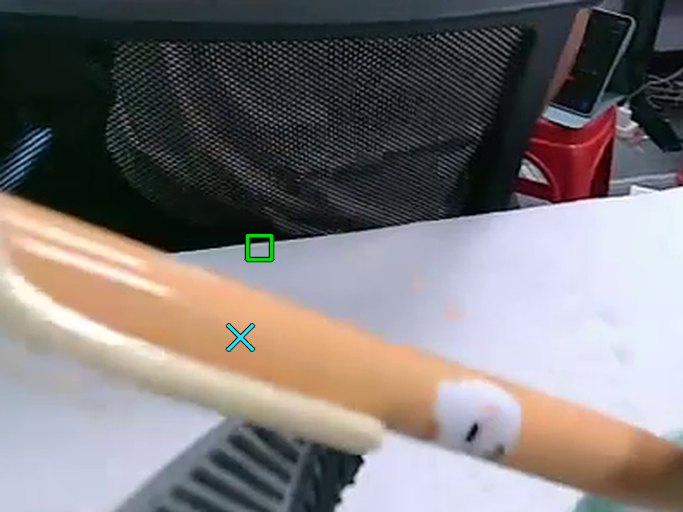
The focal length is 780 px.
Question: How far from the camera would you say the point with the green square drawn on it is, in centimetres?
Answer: about 48.4 cm

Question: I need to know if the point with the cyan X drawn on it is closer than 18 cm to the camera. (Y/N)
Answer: Y

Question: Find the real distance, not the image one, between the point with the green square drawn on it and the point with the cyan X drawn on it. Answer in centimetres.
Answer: about 39.2 cm

